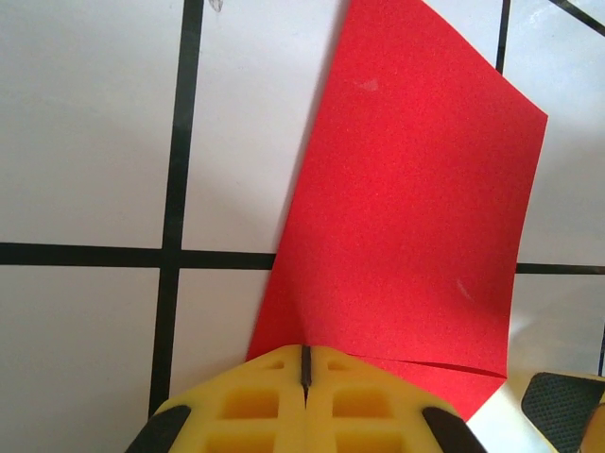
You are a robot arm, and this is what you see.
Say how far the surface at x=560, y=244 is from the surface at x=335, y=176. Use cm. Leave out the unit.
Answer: 11
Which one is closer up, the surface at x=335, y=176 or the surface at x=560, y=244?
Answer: surface at x=335, y=176
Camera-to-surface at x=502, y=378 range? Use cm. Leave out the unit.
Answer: 14
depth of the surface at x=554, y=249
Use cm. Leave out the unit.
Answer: 15
